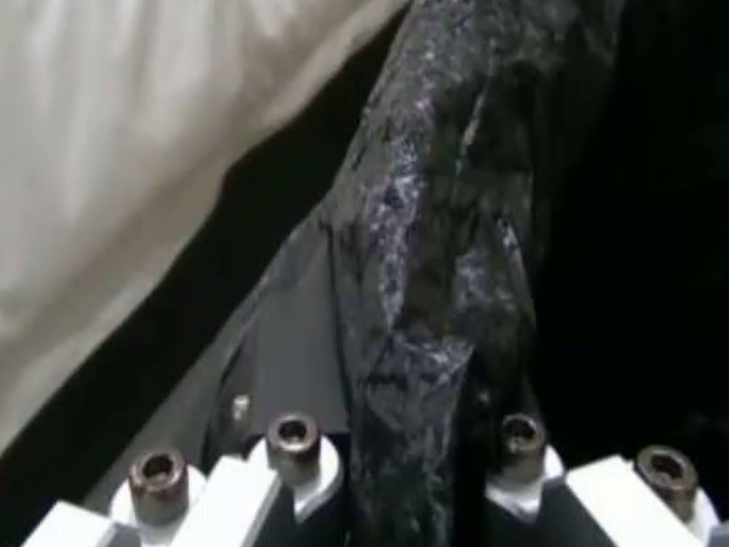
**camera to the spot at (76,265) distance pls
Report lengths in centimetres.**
38.7 cm

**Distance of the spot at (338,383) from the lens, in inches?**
4.2 in

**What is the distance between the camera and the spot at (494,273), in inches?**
4.3 in

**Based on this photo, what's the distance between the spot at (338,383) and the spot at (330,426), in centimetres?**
0.6 cm

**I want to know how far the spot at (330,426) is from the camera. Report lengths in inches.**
4.0 in

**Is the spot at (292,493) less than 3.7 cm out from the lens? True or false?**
false

